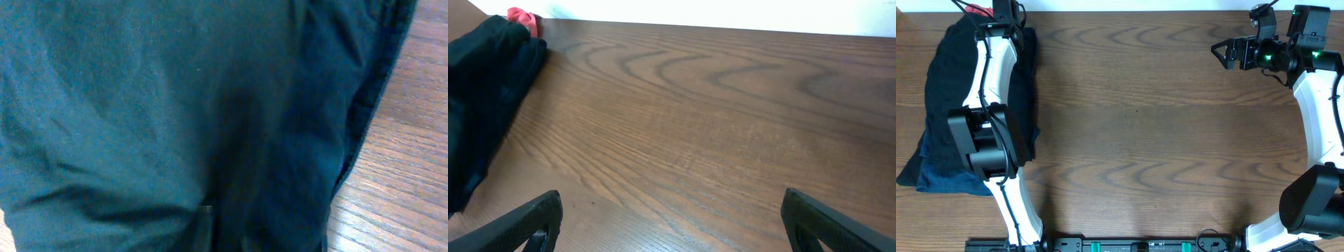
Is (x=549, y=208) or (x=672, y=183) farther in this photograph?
(x=672, y=183)

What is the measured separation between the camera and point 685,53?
1.381 feet

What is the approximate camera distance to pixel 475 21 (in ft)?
2.65

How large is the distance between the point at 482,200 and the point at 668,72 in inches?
18.42

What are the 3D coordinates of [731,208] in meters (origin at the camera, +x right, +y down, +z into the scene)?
(0.081, 0.109, 0.298)

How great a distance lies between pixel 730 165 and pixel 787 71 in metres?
0.17

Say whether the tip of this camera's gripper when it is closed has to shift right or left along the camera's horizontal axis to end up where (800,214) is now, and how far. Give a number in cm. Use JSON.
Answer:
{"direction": "right", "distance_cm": 4.7}

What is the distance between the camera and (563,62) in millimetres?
548

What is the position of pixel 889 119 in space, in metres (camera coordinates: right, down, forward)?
(0.264, -0.006, 0.271)

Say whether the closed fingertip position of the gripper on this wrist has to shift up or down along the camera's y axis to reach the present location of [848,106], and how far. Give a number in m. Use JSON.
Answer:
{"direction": "up", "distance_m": 0.060}

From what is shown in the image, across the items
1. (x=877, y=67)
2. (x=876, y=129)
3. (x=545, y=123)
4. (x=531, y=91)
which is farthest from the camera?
(x=531, y=91)

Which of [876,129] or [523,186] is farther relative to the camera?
[523,186]

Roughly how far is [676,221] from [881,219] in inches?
9.13

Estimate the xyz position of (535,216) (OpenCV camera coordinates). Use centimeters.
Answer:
(-4.7, 3.2, 8.0)

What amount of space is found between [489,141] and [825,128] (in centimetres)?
63.6

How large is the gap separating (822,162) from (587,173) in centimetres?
36.0

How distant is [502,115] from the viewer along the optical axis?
51.5 cm

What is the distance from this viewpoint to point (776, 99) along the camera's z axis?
1.081 ft

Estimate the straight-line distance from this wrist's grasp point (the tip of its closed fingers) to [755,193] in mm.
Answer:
235

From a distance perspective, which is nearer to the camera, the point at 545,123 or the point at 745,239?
the point at 745,239

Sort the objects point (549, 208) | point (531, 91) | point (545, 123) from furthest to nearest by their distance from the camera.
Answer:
point (531, 91) → point (545, 123) → point (549, 208)

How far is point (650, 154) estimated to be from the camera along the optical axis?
1.214 feet

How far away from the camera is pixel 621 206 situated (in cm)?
35.4

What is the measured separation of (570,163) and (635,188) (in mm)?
150

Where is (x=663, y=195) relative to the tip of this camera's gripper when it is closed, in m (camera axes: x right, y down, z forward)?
(-0.009, 0.070, 0.242)

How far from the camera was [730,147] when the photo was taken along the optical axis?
32.8 cm

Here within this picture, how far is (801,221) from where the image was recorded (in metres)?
0.08
